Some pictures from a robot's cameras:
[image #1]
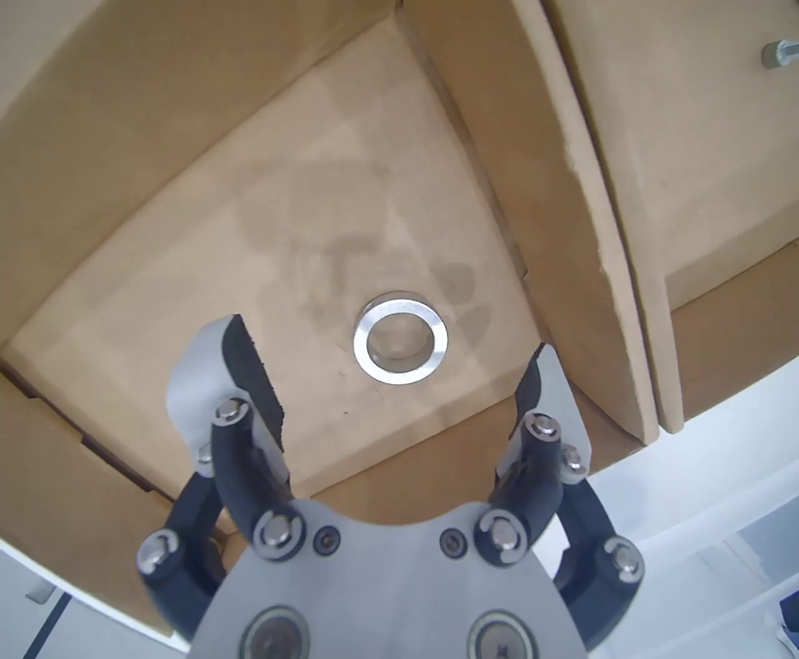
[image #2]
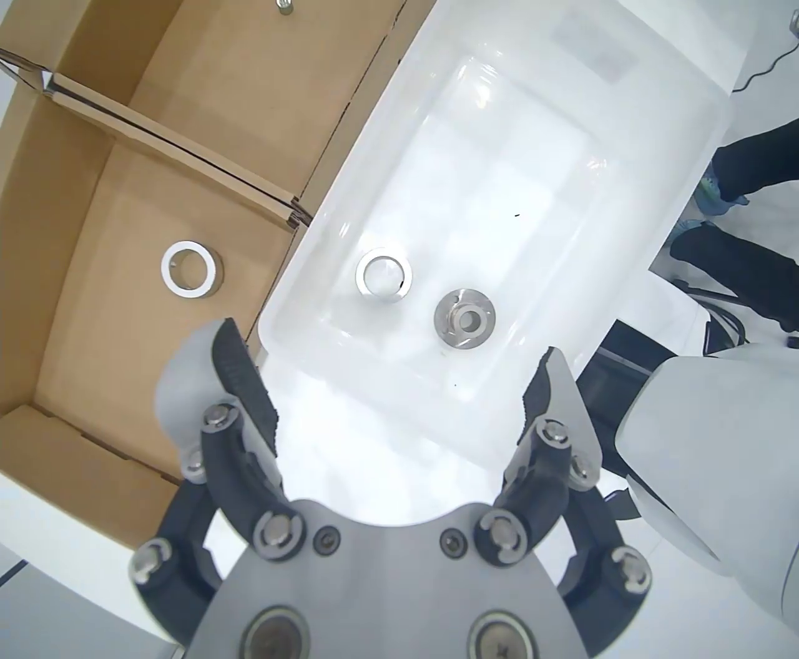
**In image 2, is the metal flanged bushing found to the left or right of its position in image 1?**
left

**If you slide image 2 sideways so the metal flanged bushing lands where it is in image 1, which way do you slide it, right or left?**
right

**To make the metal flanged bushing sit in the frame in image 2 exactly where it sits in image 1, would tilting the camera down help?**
no

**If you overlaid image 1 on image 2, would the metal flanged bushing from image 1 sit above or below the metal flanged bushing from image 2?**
below

